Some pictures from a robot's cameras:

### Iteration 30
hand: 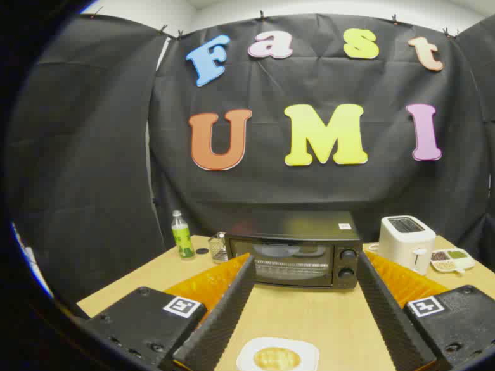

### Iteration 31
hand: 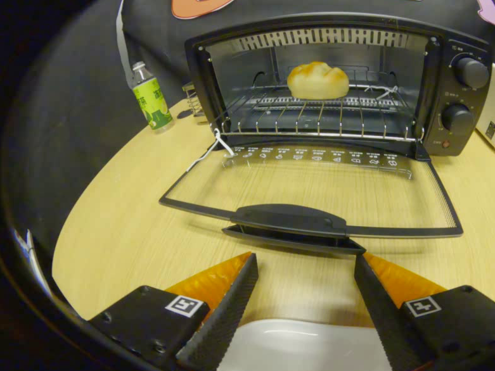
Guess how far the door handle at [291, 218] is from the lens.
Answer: It's 14 cm away.
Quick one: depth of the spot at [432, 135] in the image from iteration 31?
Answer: 15 cm.
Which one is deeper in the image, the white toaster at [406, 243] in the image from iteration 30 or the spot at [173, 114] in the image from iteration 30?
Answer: The spot at [173, 114] in the image from iteration 30 is further away.
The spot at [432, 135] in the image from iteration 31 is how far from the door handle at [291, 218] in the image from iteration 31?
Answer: They're about 18 cm apart.
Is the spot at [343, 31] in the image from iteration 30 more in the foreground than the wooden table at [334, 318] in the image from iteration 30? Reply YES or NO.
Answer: NO
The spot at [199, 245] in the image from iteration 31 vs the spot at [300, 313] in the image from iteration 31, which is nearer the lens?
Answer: The spot at [300, 313] in the image from iteration 31, I think.
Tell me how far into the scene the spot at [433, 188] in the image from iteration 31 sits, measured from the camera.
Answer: Close to 15 cm.
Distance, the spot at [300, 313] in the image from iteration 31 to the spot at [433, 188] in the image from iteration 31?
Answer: ~19 cm
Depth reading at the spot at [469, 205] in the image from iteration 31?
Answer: The spot at [469, 205] in the image from iteration 31 sits about 12 cm away.
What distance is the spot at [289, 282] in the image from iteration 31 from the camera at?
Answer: About 14 cm from the camera.
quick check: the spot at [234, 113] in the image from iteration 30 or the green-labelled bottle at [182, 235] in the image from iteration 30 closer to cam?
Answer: The green-labelled bottle at [182, 235] in the image from iteration 30.
